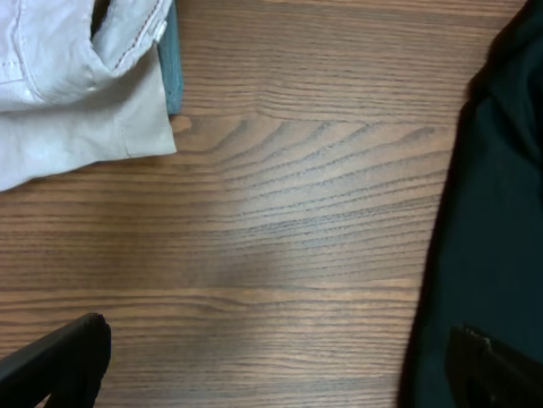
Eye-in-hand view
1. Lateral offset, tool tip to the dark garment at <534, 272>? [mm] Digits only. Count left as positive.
-202
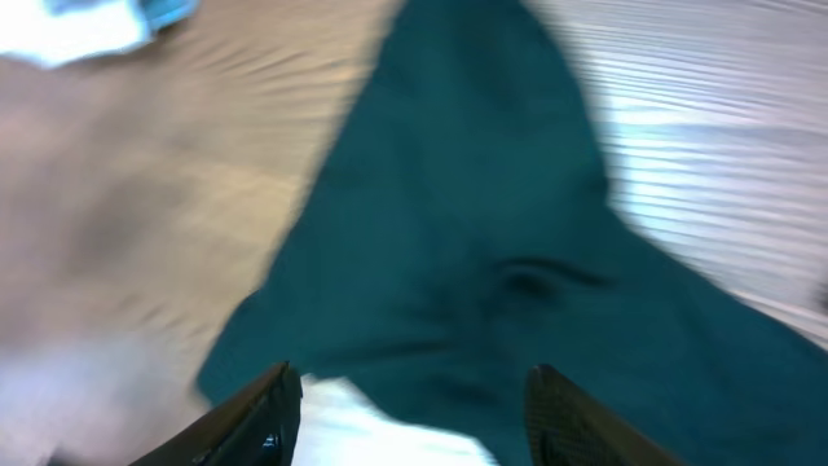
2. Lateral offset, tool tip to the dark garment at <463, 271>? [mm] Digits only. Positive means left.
-43
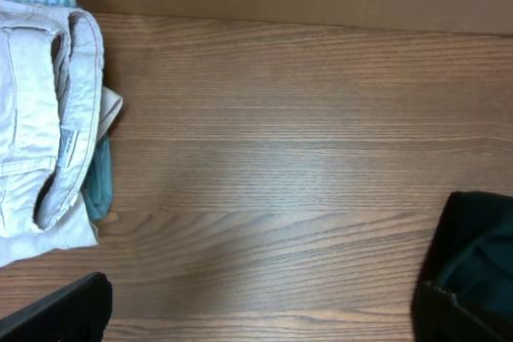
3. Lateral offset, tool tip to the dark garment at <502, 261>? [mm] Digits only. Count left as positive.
-281
